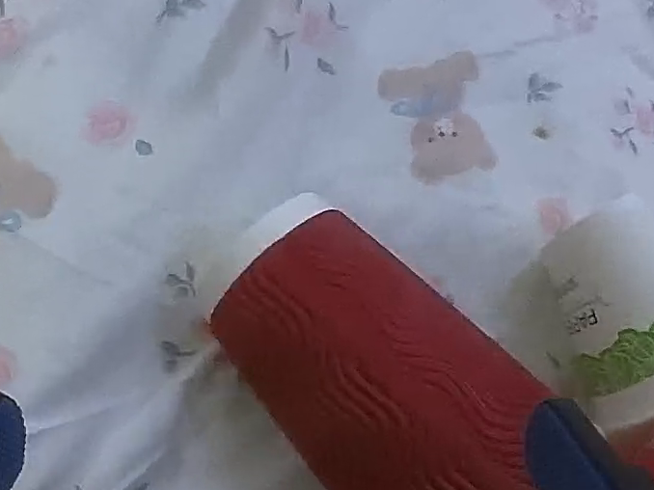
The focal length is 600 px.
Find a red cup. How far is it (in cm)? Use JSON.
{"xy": [405, 409], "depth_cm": 15.8}
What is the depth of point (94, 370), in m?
0.197
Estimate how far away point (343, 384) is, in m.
0.165
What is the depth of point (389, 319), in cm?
17.0
